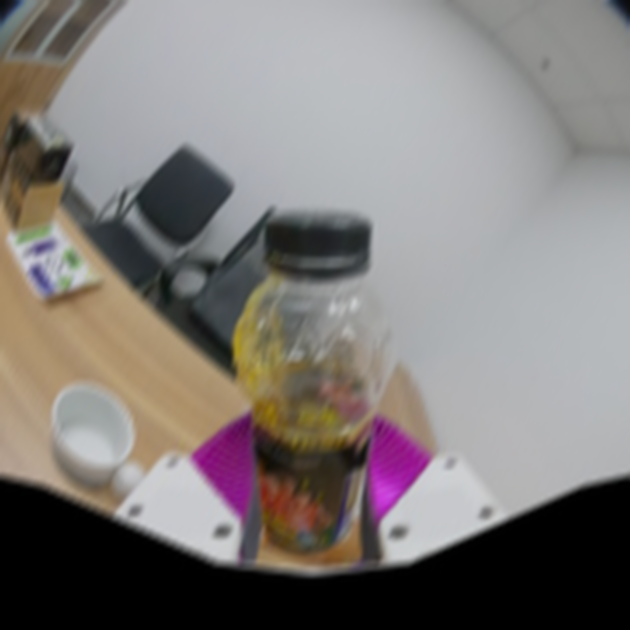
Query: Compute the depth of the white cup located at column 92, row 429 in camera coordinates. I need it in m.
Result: 0.25 m
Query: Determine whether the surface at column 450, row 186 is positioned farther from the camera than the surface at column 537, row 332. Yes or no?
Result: Yes
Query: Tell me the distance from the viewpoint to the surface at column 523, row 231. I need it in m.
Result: 1.41 m
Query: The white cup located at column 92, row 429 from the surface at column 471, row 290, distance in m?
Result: 1.75 m
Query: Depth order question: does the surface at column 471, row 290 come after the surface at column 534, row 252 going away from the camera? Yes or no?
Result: Yes
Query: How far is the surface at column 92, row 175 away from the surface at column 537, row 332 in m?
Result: 2.57 m
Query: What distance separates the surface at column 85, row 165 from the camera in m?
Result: 1.37 m
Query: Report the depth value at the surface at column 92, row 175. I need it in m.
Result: 1.40 m
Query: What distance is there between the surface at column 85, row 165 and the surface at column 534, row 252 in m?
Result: 2.75 m
